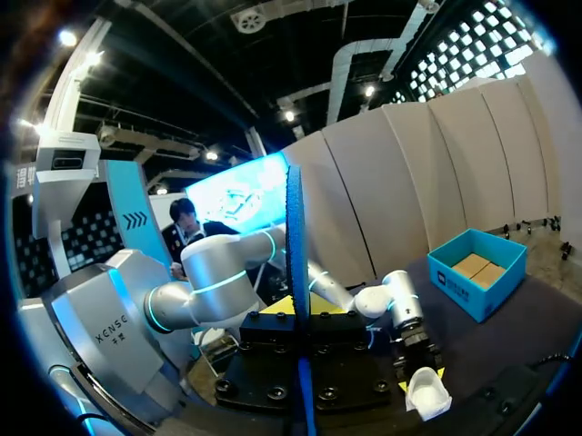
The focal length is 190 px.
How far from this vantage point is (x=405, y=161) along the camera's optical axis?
1614 millimetres

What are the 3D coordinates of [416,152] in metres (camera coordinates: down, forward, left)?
(-0.725, 1.609, -1.137)

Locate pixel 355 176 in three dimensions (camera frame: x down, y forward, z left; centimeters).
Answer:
(-46.6, 182.2, -50.8)

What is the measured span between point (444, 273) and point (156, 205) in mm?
3635

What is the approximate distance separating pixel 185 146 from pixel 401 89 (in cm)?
681.1

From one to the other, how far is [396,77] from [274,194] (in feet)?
18.829

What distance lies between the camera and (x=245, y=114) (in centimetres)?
490.1

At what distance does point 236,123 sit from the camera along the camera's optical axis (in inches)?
191.44

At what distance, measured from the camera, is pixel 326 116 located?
5444 millimetres

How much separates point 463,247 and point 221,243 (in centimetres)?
97.5

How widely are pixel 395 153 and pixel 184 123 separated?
518.3cm

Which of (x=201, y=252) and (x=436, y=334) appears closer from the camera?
(x=201, y=252)

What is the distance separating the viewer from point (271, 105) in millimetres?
4988

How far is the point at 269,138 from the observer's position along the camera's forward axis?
221.46 inches

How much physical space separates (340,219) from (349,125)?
0.978m

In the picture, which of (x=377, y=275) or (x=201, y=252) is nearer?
(x=201, y=252)

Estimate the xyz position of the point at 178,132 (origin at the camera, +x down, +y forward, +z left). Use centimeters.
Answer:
(-256.6, 408.0, 351.7)

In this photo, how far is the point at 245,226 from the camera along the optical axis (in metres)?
1.772

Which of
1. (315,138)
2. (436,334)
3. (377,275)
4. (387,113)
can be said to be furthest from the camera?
(377,275)

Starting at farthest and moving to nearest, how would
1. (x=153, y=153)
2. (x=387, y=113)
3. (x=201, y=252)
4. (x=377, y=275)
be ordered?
(x=153, y=153), (x=377, y=275), (x=387, y=113), (x=201, y=252)

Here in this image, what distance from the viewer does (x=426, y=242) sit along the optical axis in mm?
1737

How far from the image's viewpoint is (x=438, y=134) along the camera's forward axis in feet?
5.429

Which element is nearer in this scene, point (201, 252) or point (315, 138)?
point (201, 252)
